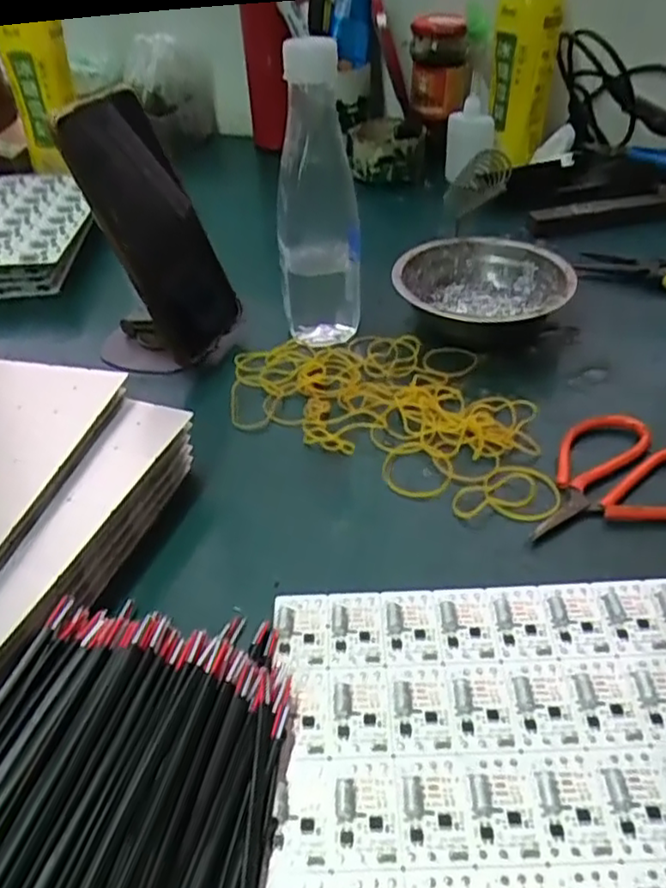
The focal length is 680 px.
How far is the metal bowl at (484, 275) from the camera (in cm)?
48.8
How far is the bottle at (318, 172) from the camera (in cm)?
44.6
